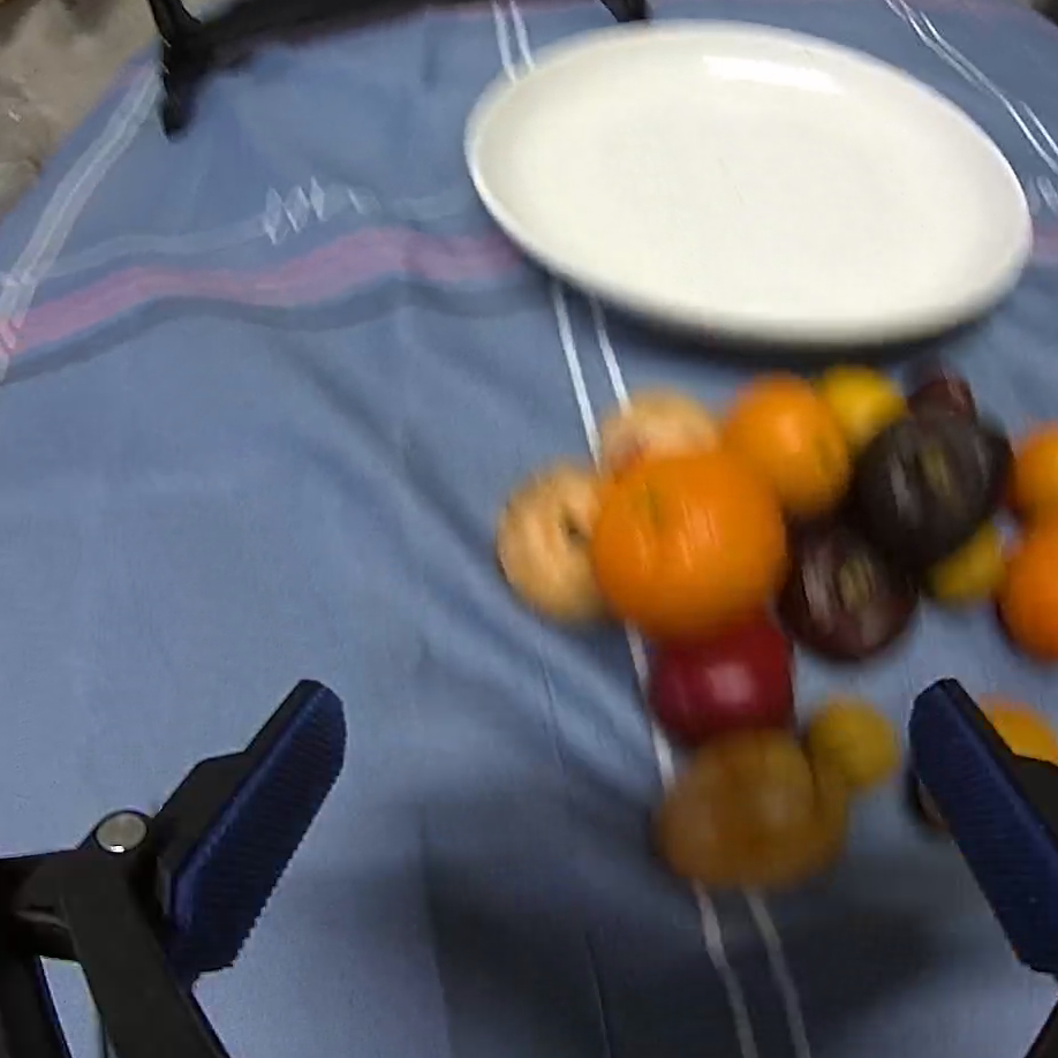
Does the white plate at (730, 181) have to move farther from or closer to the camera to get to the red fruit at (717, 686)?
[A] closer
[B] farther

[A] closer

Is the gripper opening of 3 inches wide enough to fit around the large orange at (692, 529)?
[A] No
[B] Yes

[B] Yes

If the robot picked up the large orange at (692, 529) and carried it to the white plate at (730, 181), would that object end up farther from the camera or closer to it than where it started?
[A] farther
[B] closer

[A] farther

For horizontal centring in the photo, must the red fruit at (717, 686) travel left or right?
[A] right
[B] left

[B] left

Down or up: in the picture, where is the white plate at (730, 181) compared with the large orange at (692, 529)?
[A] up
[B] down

[A] up

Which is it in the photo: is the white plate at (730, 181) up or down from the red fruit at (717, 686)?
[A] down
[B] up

[B] up

